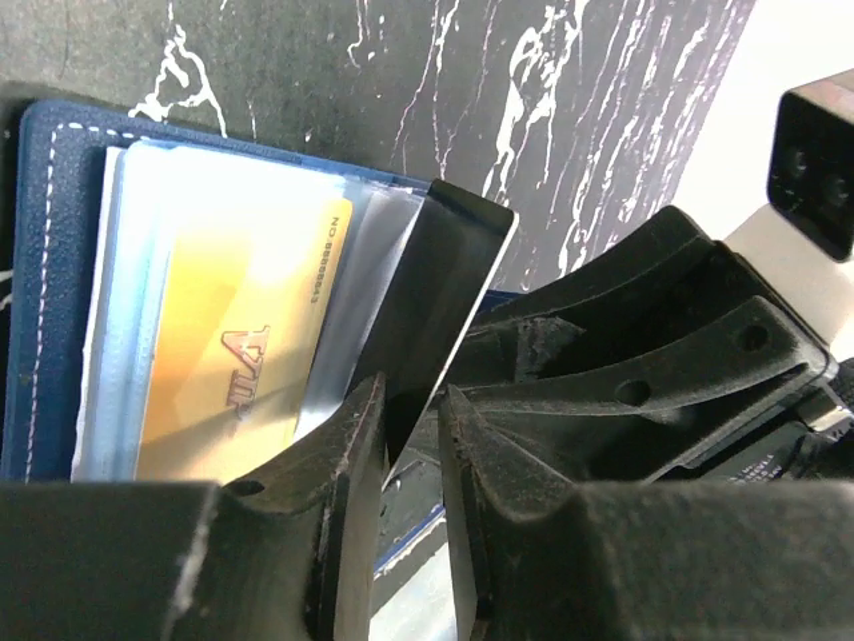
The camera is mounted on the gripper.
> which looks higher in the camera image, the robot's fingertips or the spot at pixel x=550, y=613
The robot's fingertips.
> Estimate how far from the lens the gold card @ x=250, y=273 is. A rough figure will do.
13 centimeters.
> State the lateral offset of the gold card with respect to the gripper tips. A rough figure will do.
4 centimeters to the left.
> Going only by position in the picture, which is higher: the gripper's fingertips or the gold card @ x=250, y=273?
The gold card @ x=250, y=273.
